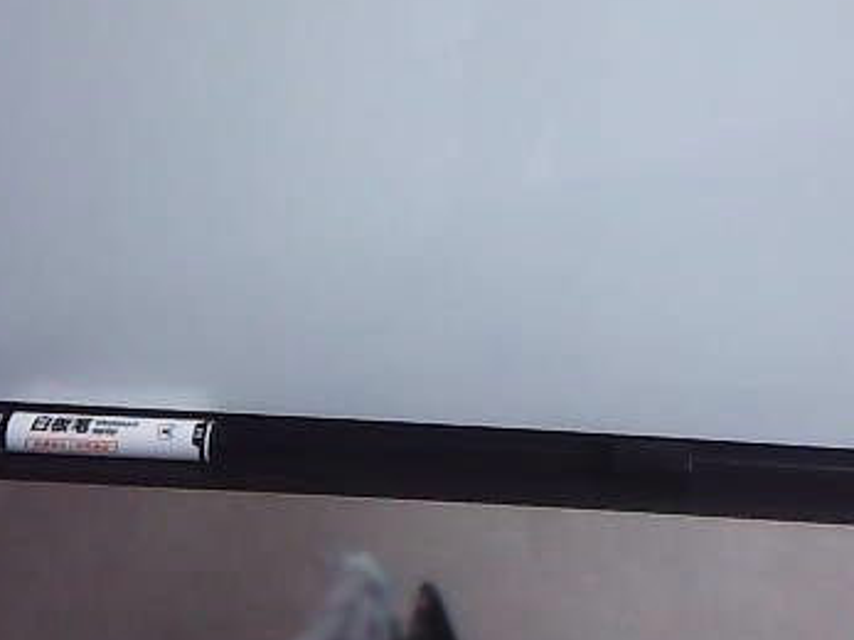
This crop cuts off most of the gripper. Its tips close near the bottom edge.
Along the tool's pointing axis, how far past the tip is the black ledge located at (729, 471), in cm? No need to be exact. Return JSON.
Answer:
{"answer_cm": 28}
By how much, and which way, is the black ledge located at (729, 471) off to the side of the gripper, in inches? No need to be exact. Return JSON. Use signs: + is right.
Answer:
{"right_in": 4}
